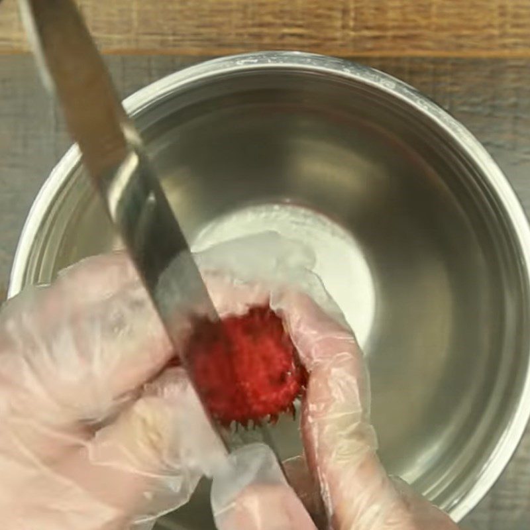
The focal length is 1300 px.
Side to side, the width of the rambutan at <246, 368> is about 4.3 centimetres.
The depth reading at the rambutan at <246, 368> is 42.5 centimetres.
